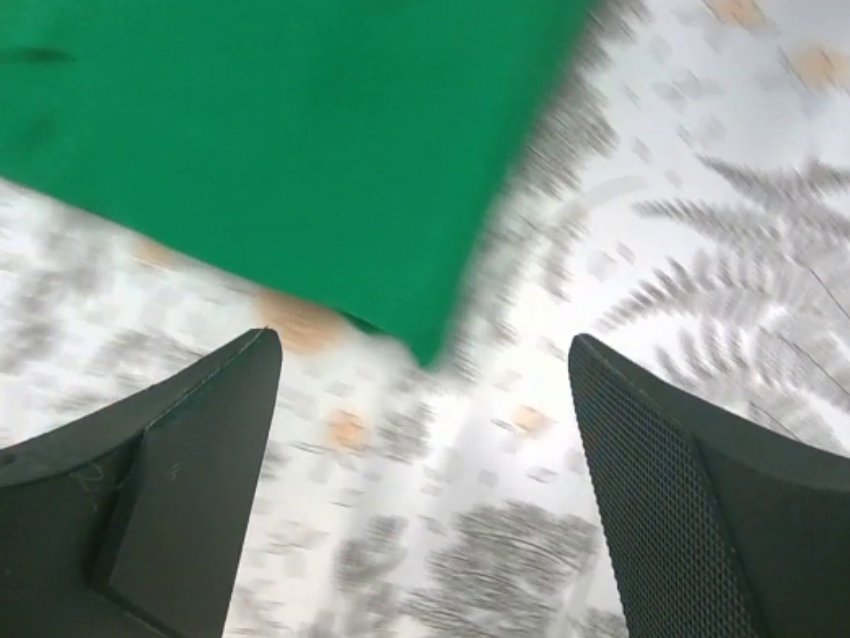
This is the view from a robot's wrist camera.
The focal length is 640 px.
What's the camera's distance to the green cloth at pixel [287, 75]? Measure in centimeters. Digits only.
25.7
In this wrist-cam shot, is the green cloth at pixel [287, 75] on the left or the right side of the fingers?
left
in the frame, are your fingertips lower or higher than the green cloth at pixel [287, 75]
lower
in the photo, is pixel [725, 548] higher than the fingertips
no
